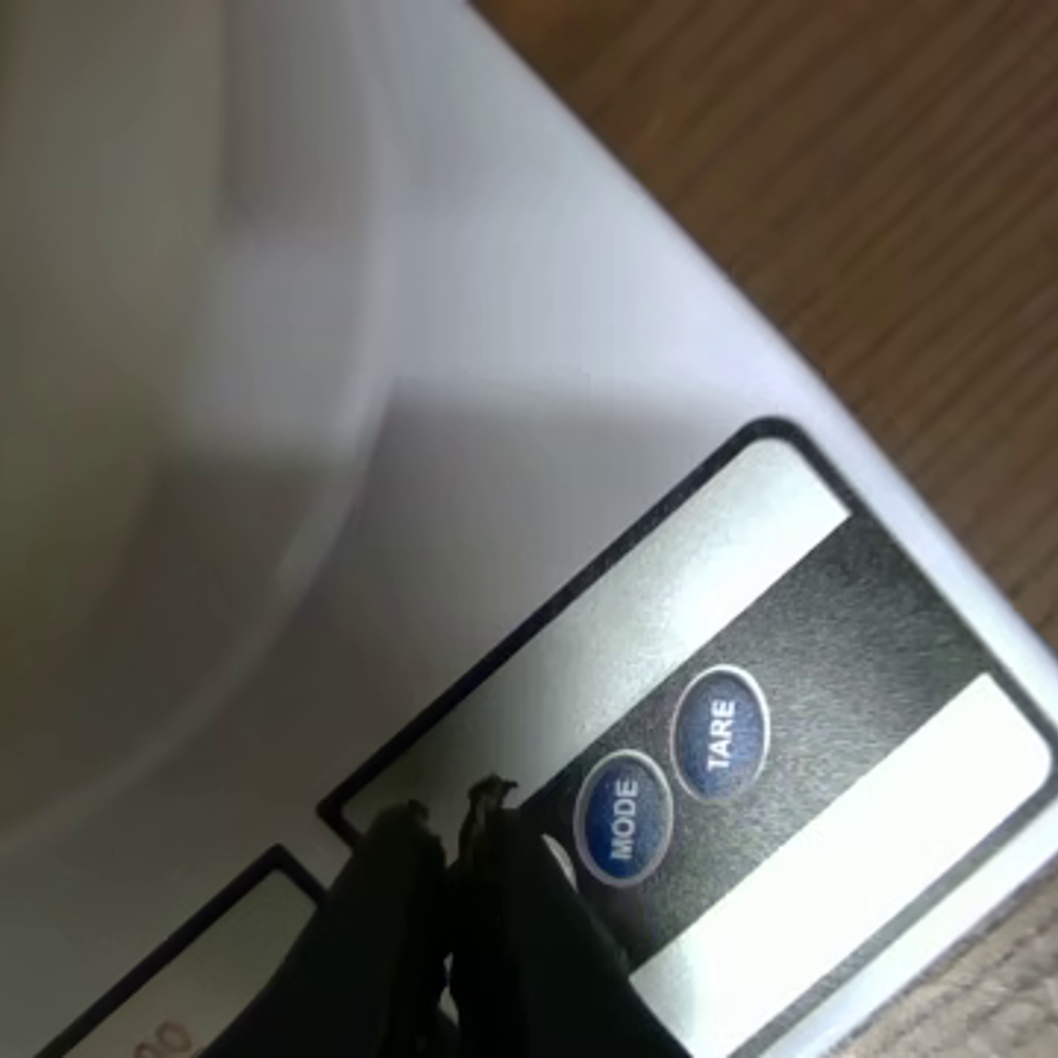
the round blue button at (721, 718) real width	11 mm
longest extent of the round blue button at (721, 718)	15 mm
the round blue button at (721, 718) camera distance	107 mm
